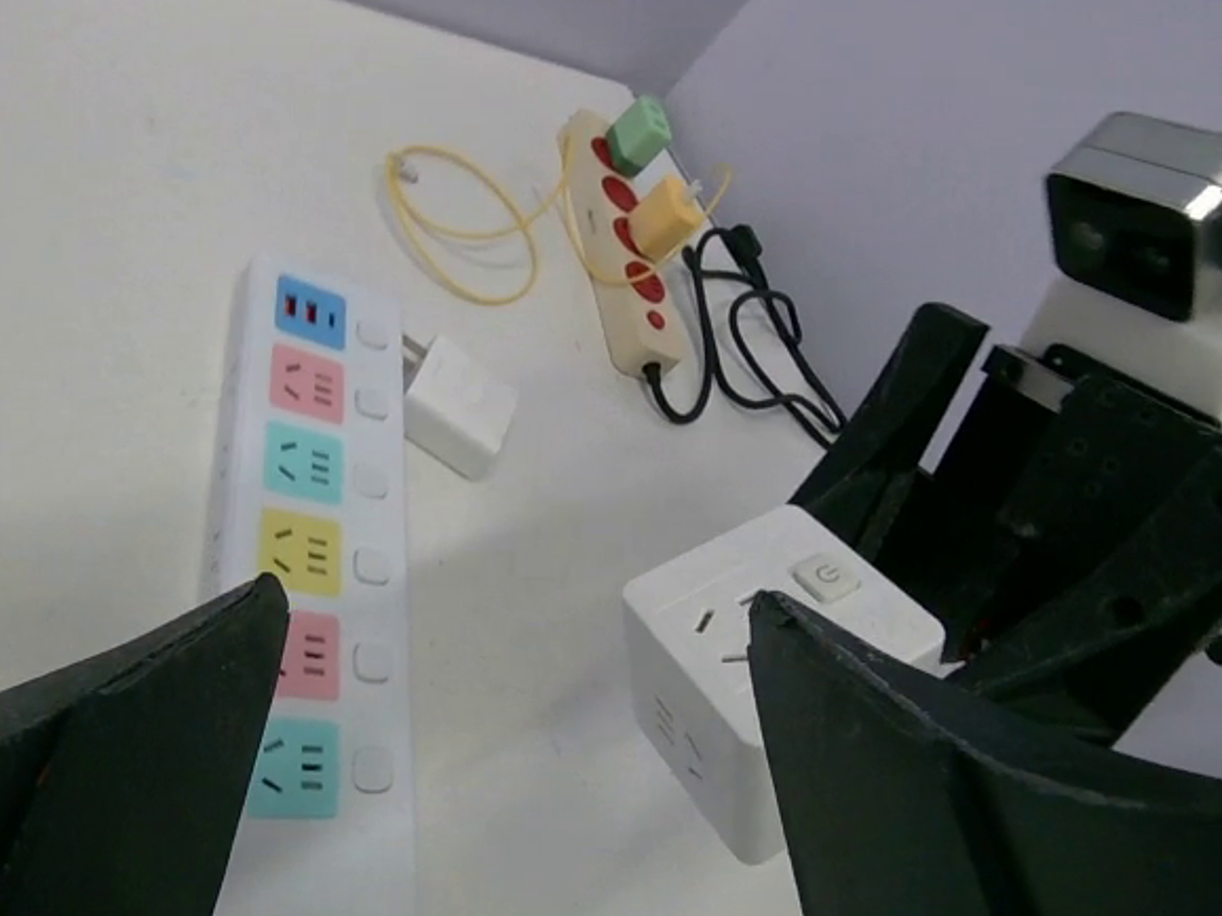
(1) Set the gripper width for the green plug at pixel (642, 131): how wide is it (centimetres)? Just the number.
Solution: 5.4
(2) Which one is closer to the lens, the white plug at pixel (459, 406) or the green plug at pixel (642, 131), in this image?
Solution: white plug
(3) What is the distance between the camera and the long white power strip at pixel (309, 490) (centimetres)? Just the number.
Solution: 34.3
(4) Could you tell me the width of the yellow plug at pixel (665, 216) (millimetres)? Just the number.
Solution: 56
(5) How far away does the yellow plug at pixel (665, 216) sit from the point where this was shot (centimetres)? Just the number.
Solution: 58.6
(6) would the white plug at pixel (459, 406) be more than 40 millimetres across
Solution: Yes
